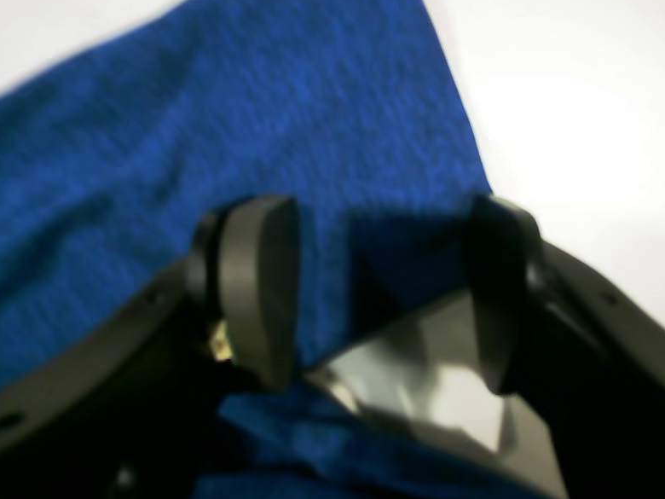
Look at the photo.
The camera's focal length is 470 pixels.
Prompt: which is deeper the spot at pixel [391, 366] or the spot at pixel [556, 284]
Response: the spot at pixel [391, 366]

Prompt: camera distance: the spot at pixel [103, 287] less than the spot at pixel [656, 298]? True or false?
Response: false

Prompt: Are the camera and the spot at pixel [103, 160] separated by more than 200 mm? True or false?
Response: false

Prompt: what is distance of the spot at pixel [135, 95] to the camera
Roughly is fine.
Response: 144 mm

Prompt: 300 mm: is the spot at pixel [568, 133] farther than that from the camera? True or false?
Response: false

